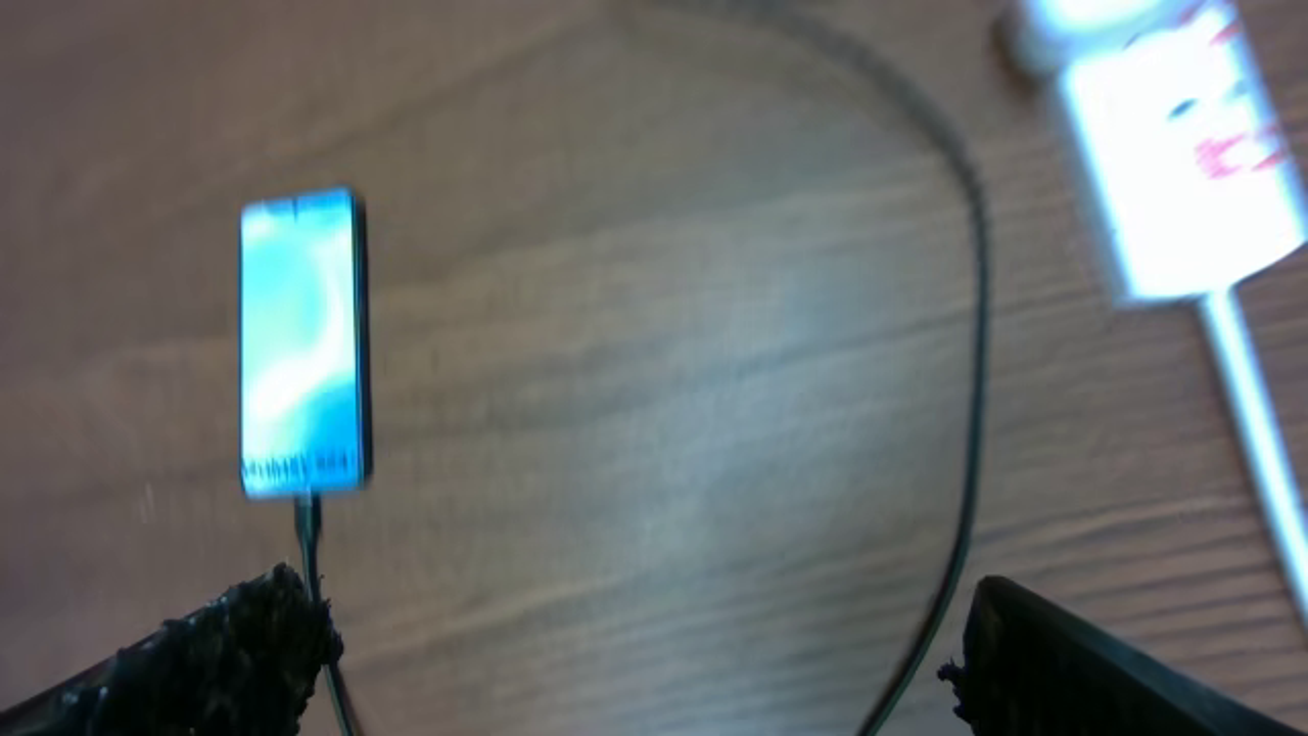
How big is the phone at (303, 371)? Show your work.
True size ≈ 16.2 cm
Opposite edges: (300, 195), (306, 494)
Size in pixels = √((306 − 300)² + (494 − 195)²) = 299 px
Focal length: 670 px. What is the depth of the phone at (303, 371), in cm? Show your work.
Distance from the camera = focal length × true size / size in pixels = 670 × 16.2 / 299 = 36.3 cm
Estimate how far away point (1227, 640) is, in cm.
25.6
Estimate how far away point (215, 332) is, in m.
0.374
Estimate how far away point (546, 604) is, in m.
0.315
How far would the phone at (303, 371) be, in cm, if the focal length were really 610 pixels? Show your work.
Distance from the camera = focal length × true size / size in pixels = 610 × 16.2 / 299 = 33.1 cm
